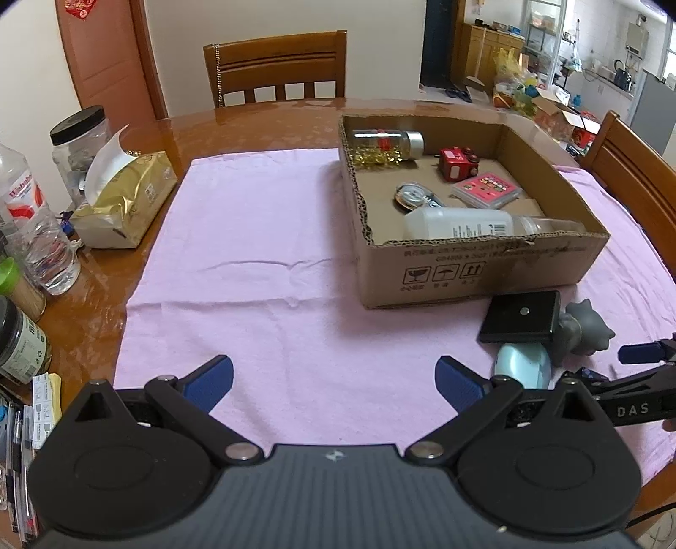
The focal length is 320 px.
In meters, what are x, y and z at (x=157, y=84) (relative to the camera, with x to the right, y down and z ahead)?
(-1.168, -1.306, 1.529)

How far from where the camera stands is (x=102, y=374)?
0.710 feet

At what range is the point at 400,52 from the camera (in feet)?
5.239

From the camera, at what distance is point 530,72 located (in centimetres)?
251.9

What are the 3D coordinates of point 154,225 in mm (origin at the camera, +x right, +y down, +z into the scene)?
(-219, -70, 335)

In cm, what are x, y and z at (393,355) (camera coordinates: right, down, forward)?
(4.5, 5.6, 23.4)

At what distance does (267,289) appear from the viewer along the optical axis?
0.272 metres

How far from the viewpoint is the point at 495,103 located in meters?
2.677

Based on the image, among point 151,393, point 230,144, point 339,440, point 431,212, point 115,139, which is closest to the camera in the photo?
point 151,393

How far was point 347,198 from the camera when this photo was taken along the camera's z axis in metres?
0.302

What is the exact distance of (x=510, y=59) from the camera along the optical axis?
2.479 metres

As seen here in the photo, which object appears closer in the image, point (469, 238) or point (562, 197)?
point (469, 238)

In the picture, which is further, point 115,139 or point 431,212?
point 115,139

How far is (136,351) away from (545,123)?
343.4 centimetres

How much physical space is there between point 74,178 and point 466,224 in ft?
1.575

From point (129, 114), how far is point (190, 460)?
6.688 ft

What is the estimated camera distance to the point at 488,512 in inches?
1.49

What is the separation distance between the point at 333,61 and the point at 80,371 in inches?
33.67

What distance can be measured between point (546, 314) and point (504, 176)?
0.254 metres

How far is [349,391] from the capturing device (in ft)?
0.712

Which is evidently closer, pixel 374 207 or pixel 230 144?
pixel 374 207

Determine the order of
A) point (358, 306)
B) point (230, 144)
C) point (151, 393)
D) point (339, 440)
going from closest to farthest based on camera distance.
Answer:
point (151, 393) → point (339, 440) → point (358, 306) → point (230, 144)

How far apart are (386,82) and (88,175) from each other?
80.89 inches
